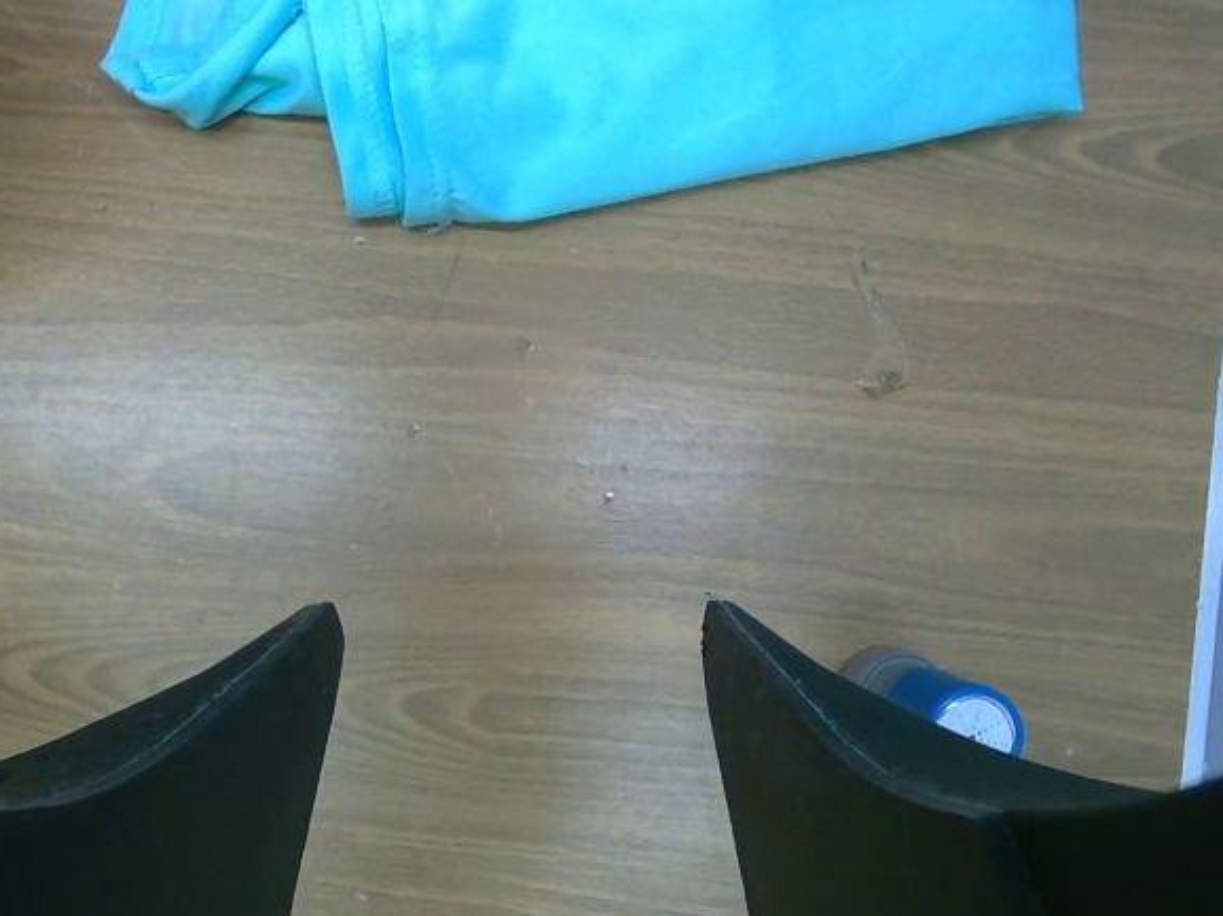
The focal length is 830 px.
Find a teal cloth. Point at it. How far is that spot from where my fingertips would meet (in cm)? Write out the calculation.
Where the fingertips would meet: at (517, 622), depth: about 14.9 cm
Teal cloth: at (610, 85), depth: about 27.2 cm
Ahead = object depth - fingertip depth = 27.2 - 14.9 = 12.3 cm
Right of the fingertips: about 2.5 cm
Down from the fingertips: about -16.0 cm
Straight-line distance = sqrt(ahead^2 + right^2 + down^2) = sqrt(12.3^2 + 2.5^2 + (-16.0)^2) = 20.3 cm
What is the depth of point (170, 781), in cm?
8.2
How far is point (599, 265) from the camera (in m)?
0.288
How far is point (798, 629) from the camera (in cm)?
28.6
